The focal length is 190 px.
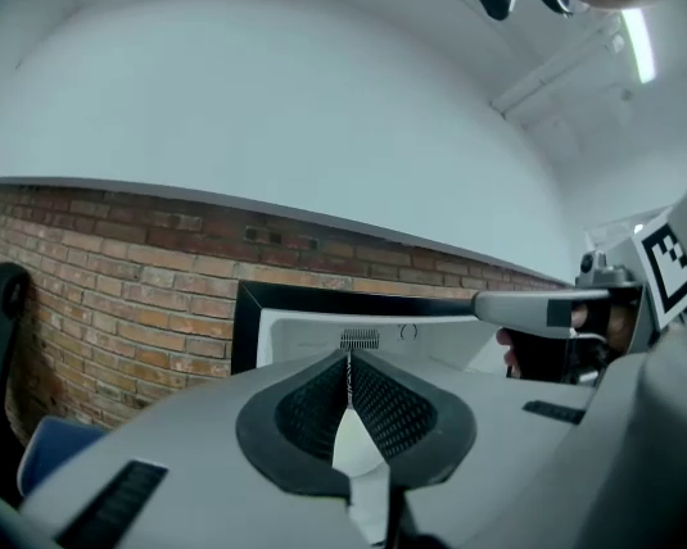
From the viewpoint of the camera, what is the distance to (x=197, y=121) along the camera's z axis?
0.36 meters

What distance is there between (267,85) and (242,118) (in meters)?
0.17

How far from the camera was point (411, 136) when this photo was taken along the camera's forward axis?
2.036 feet

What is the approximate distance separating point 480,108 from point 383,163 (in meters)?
1.31

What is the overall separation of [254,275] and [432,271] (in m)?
0.67

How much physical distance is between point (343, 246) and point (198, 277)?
45.0 cm

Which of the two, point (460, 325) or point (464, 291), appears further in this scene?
point (464, 291)

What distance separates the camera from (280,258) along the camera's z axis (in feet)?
1.84

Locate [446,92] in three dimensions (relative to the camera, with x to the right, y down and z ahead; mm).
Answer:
(614, -1077, 785)

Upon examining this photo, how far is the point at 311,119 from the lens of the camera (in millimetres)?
477

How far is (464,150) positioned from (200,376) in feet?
4.60

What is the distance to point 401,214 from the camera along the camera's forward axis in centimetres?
56.7

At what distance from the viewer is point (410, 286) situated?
71.9 centimetres

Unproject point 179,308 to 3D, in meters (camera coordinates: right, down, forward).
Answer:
(-0.463, 0.104, 0.455)

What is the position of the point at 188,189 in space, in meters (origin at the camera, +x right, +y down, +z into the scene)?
(-0.373, -0.197, 0.365)

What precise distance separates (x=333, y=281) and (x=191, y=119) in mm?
640

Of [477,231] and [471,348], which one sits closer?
[471,348]

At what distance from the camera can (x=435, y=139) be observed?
67.9cm

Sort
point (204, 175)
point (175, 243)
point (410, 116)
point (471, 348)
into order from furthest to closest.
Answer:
point (410, 116), point (175, 243), point (204, 175), point (471, 348)

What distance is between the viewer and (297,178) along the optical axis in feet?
1.49

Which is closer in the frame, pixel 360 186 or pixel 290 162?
pixel 290 162

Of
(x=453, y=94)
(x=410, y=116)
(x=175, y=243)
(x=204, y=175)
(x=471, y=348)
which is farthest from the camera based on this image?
(x=453, y=94)

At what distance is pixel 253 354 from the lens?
14.8 centimetres
